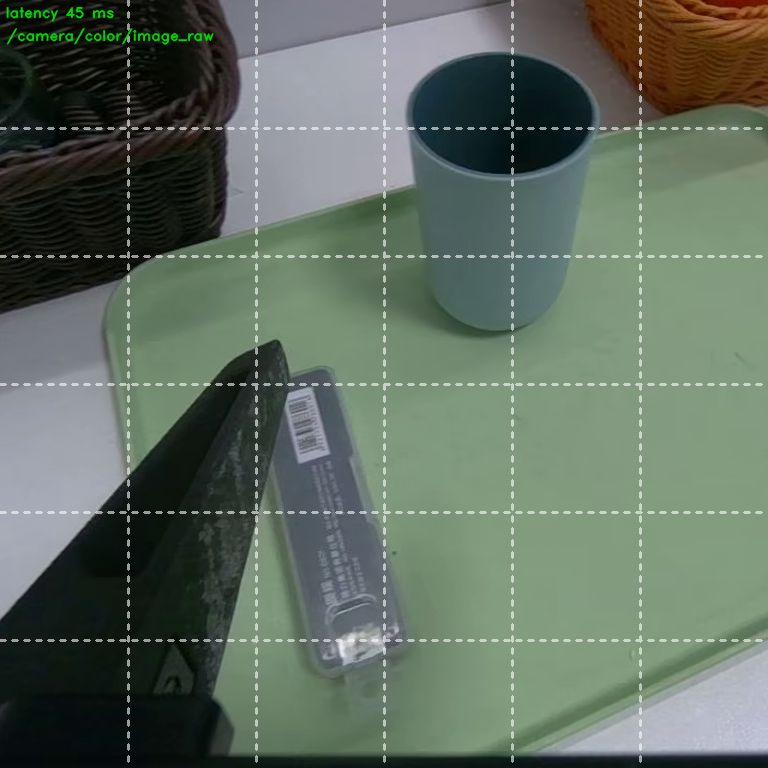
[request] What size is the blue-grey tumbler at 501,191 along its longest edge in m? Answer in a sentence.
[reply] That's around 0.114 m.
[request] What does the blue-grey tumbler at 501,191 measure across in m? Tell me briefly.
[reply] The blue-grey tumbler at 501,191: about 0.064 m.
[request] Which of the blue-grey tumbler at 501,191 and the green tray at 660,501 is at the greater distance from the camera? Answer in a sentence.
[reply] The more distant is the green tray.
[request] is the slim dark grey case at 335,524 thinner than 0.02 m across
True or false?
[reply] false
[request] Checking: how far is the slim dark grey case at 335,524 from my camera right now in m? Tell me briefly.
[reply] 0.264 m, roughly.
